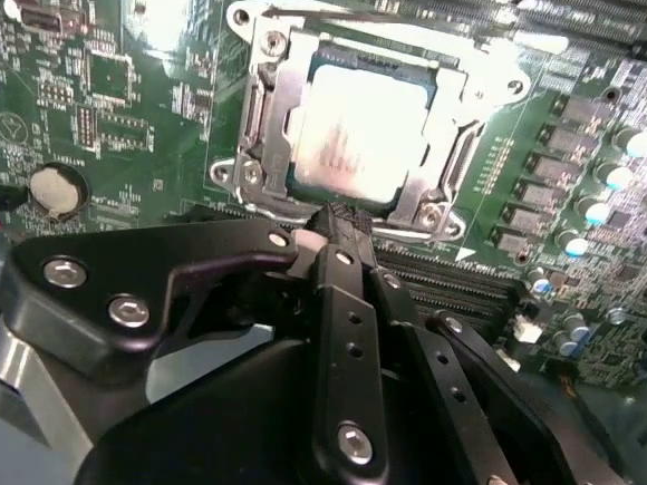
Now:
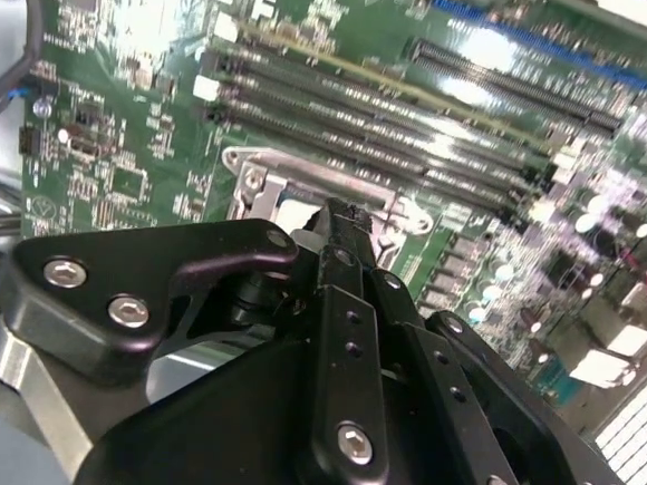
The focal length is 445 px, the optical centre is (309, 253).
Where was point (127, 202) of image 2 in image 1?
[113, 105]
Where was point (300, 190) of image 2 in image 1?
[339, 53]
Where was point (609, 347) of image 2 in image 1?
out of view
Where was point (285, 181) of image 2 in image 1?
[316, 39]
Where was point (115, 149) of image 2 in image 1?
[86, 29]
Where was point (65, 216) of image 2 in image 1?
[40, 136]
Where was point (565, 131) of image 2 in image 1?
out of view
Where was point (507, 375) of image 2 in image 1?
on the gripper
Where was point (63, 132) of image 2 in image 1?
[10, 2]
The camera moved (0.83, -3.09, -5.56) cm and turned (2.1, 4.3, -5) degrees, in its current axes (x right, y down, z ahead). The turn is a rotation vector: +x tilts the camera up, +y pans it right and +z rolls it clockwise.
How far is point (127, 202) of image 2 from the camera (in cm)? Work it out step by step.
Match in image 1: (113, 105)
Lens distortion: small
Corrected for the turn = (113, 105) rotated by (-2.1, -4.3, 5) degrees = (88, 100)
Shift in y = 100 − 202 = -102 px
Pixels from centre = 100 − 253 = -153 px
Depth = (focal length × move down − pixels from centre × move ahead) ÷ shift = (445 × (-3.09) − (-153) × (-5.56)) ÷ (-102) = (-1375.05 − 850.68) ÷ (-102) = -2225.73 ÷ (-102) = 21.8 cm
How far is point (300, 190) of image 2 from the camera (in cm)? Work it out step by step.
Match in image 1: (339, 53)
Lens distortion: small
Corrected for the turn = (339, 53) rotated by (-2.1, -4.3, 5) degrees = (322, 75)
Shift in y = 75 − 190 = -115 px
Pixels from centre = 75 − 253 = -178 px
Depth = (focal length × move down − pixels from centre × move ahead) ÷ shift = (445 × (-3.09) − (-178) × (-5.56)) ÷ (-115) = (-1375.05 − 989.68) ÷ (-115) = -2364.73 ÷ (-115) = 20.6 cm
